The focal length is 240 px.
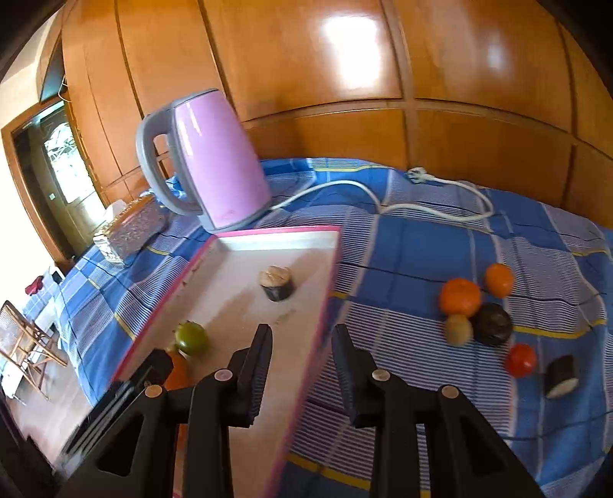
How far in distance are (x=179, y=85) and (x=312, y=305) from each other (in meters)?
0.67

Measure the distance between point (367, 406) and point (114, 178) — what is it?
52.69 inches

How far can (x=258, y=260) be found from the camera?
12.00 inches

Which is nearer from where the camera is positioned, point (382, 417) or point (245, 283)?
point (382, 417)

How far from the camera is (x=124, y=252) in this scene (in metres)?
0.41

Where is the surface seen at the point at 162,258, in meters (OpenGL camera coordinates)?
(-0.271, 0.017, -0.402)

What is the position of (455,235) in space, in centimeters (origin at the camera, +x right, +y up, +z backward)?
(20.2, 4.1, -25.9)

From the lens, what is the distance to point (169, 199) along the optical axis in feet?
1.00

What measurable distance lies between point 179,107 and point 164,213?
32.4 cm

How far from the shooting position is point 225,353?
0.679 ft

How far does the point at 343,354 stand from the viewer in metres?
0.10

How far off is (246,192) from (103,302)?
36.0 centimetres

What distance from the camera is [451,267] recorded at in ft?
0.76

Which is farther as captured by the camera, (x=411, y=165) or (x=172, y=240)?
(x=172, y=240)

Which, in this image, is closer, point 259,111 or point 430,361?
point 430,361

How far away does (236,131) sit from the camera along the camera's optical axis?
32.0 centimetres

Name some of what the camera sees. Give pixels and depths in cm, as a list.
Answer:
- pink kettle (218, 161): 32.1 cm

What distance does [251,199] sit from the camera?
376 millimetres
